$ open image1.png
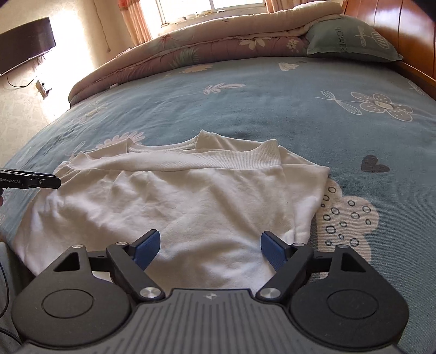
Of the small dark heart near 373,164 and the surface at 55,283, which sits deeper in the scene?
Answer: small dark heart near 373,164
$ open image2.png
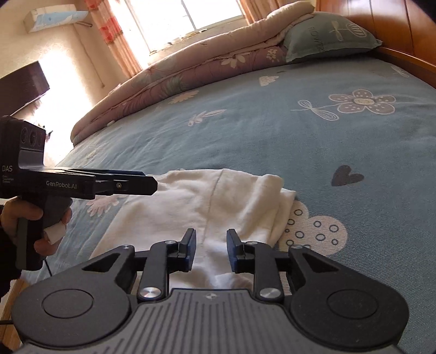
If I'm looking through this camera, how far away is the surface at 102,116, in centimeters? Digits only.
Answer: 118.7
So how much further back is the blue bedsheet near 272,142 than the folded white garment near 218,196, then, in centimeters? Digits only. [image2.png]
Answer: 8.9
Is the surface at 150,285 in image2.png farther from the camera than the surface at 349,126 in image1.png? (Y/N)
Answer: N.
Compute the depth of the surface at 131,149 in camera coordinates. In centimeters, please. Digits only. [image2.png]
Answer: 56.9
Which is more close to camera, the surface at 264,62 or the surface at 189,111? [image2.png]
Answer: surface at 189,111
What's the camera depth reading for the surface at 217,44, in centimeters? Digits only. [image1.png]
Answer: 79.3
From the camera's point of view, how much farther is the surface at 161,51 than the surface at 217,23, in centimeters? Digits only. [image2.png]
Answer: 33.9
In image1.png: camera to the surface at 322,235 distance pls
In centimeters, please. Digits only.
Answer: 15.4
